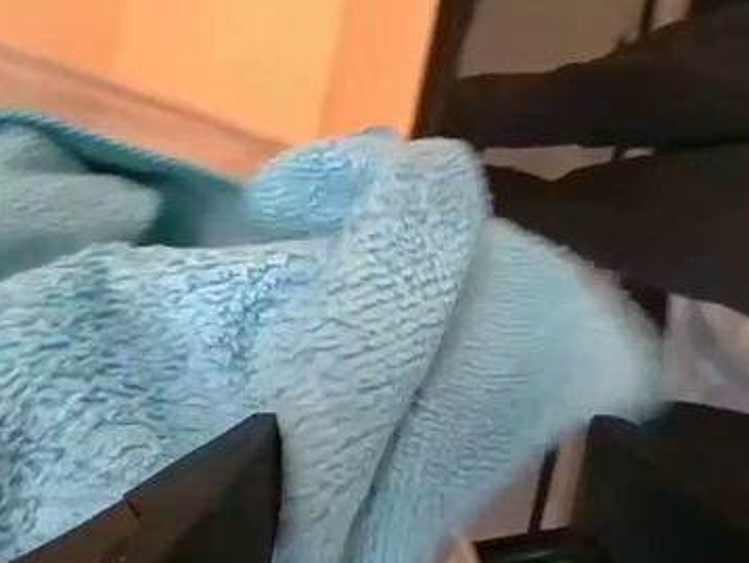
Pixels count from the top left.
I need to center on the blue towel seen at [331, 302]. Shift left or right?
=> left
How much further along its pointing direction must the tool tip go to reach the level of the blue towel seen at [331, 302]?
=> around 0.3 inches
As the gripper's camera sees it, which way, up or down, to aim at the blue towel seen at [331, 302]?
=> up
